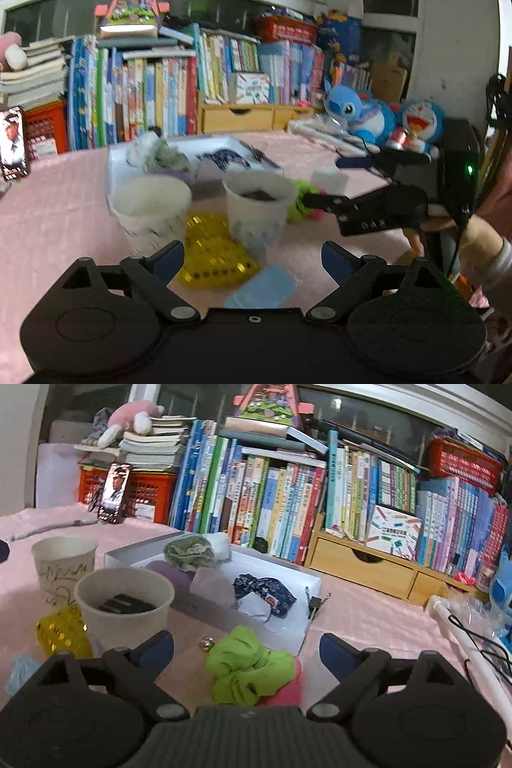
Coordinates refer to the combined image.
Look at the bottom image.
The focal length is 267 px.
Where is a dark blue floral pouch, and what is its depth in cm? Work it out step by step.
Position in the image: (265, 589)
Opposite edges: (234, 579), (292, 605)
Span in the image = √((292 - 234)² + (605 - 579)²) = 64 px
Real span ≈ 8.9 cm
Depth = focal length × real span / span in the image = 267 × 8.9 / 64 = 37.1 cm
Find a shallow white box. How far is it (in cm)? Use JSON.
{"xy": [309, 583], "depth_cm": 47.7}
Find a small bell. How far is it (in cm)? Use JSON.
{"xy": [206, 644], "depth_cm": 22.1}
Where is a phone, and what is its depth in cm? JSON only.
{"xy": [113, 493], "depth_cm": 60.9}
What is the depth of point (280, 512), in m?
0.63
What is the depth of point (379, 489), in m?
0.56
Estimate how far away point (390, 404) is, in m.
0.57
